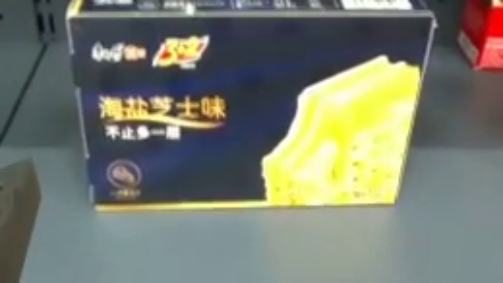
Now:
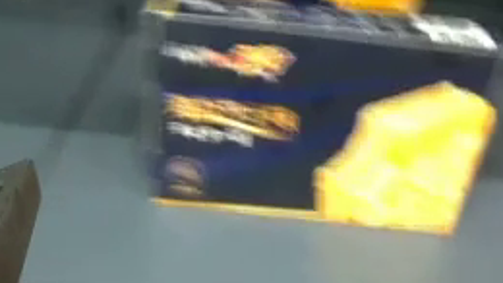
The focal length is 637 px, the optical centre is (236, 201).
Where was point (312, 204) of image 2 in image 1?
[263, 194]
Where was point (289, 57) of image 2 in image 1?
[215, 45]
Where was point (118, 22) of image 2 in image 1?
[40, 32]
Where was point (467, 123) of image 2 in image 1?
[403, 94]
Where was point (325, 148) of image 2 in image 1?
[269, 135]
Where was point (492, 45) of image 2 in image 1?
[418, 14]
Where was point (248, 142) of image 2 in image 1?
[178, 135]
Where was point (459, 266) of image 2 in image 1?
[414, 238]
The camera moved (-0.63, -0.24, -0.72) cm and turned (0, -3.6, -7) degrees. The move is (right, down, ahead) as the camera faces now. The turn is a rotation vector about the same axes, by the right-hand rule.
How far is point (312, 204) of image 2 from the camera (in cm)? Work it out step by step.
Match in image 1: (263, 194)
Lens distortion: small
Corrected for the turn = (263, 194) rotated by (0, 3.6, 7) degrees = (304, 200)
Shift in x = 304 − 312 = -8 px, too small to triangulate
Depth by eye ≈ 32.4 cm
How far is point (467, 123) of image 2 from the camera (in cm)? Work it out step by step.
Match in image 1: (403, 94)
Lens distortion: small
Corrected for the turn = (403, 94) rotated by (0, 3.6, 7) degrees = (459, 116)
Shift in x = 459 − 467 = -8 px, too small to triangulate
Depth by eye ≈ 29.5 cm
